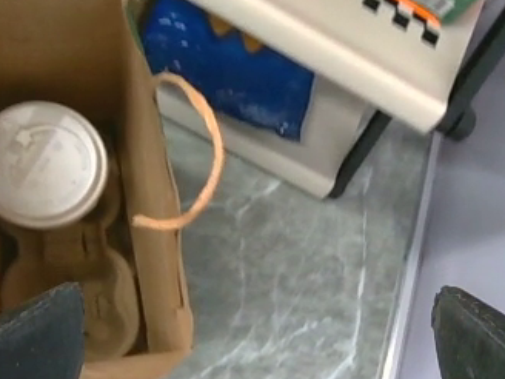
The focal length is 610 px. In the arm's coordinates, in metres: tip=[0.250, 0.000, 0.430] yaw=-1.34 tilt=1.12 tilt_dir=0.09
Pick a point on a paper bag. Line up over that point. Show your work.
Paper bag: pixel (0, 30)
Where the gripper would land: (173, 328)
Gap right in the picture ≈ -0.109 m
Gap up in the picture ≈ 0.177 m
Picture right, in the arm's axes = (cos(yaw), sin(yaw)) = (cos(-1.34), sin(-1.34)) = (0.229, -0.973)
Picture up, in the arm's axes = (-sin(yaw), cos(yaw)) = (0.973, 0.229)
Move = gap right × picture right + gap up × picture up = -0.109 × (0.229, -0.973) + 0.177 × (0.973, 0.229) = (0.147, 0.147) m
Goal = tip + move = (0.250, 0.000) + (0.147, 0.147) = (0.397, 0.147) m
Length of the move = √(0.147² + 0.147²) = 0.208 m
Lined up to begin with (within 0.02 m)? 0.208 ≥ 0.02, so no
